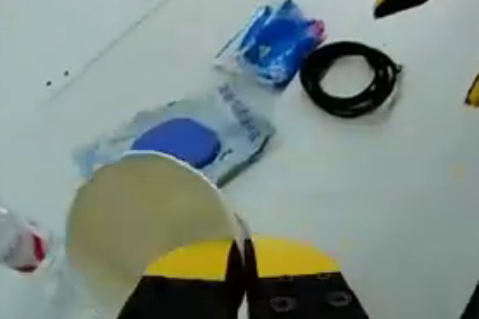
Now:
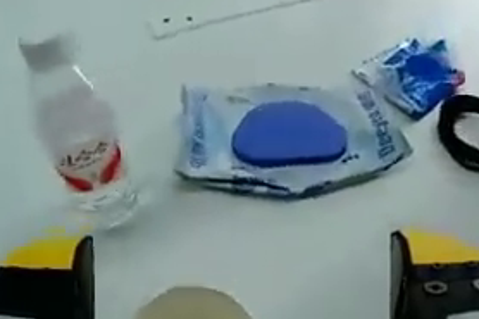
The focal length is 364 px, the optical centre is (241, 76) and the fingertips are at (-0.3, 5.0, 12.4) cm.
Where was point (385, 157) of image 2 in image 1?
[255, 141]
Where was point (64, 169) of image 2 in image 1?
[10, 264]
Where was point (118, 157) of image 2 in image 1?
[37, 239]
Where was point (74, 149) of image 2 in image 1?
[6, 248]
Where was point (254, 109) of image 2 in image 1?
[134, 142]
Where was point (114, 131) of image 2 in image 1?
[22, 225]
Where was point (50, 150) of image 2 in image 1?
out of view
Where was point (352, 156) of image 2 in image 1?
[226, 151]
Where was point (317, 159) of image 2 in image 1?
[195, 167]
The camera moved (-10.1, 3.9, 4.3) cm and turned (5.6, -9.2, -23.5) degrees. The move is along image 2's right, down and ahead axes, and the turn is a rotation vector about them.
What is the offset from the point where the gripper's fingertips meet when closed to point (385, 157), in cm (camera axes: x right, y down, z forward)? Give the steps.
In image 1: (255, 141)
Lens distortion: too large to triangulate
Depth by eye: about 31.8 cm
Right of the camera: about 13.5 cm
Down from the camera: about 7.6 cm
Offset = (right, down, depth) - fingertips = (13.5, 7.6, 31.8) - (-0.3, 5.0, 12.4) = (13.8, 2.6, 19.4) cm
Between the fingers? no
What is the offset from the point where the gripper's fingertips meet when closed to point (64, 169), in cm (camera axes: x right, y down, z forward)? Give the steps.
In image 1: (10, 264)
Lens distortion: too large to triangulate
Depth by eye: about 20.9 cm
Right of the camera: about -11.4 cm
Down from the camera: about 6.0 cm
Offset = (right, down, depth) - fingertips = (-11.4, 6.0, 20.9) - (-0.3, 5.0, 12.4) = (-11.1, 1.0, 8.5) cm
Between the fingers? no
